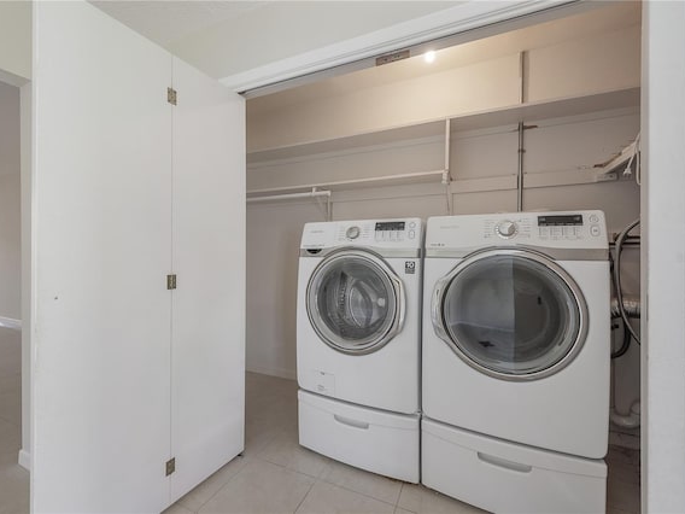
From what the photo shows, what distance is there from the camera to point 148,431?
3.98 ft

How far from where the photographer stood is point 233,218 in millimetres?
1613

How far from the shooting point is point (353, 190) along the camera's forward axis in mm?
2543

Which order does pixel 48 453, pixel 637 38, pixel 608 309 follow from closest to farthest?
pixel 48 453 < pixel 608 309 < pixel 637 38

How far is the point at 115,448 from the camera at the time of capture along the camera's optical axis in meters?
1.10

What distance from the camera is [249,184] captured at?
3.01 metres

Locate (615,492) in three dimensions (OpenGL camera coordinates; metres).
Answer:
(1.29, -1.12, -1.48)

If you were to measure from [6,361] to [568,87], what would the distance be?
18.0ft

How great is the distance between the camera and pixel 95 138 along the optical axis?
1030 millimetres

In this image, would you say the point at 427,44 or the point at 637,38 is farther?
the point at 637,38

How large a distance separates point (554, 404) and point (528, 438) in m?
0.18

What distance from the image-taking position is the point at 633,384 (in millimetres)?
1812

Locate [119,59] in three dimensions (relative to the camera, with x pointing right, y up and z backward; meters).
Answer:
(-0.83, 0.73, -1.11)

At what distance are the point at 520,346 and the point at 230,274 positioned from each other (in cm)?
142

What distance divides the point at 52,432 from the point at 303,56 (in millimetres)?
1775

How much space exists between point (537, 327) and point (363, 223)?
93 cm

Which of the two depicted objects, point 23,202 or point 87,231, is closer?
point 87,231

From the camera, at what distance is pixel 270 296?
2.90 metres

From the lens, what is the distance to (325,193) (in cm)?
241

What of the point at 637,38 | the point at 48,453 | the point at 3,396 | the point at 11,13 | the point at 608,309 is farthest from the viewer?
the point at 3,396

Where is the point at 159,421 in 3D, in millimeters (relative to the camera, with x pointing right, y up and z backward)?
(-769, -692, -1254)

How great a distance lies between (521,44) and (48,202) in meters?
2.56

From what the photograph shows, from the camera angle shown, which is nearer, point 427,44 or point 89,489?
point 89,489
